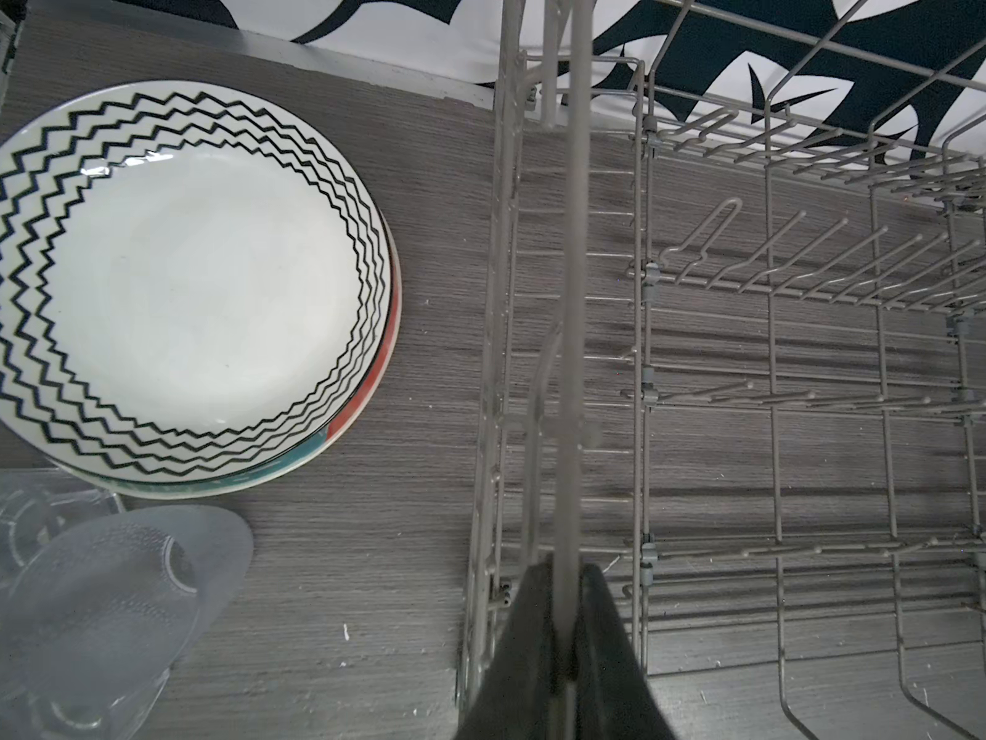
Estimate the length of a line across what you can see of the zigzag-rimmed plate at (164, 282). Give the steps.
Physical size ≈ 21.0 cm
Edges: (176, 80), (176, 498)
Size in pixels = 498 − 80 = 418 px
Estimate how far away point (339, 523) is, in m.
0.276
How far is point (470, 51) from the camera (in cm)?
31.8
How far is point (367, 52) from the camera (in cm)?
31.9
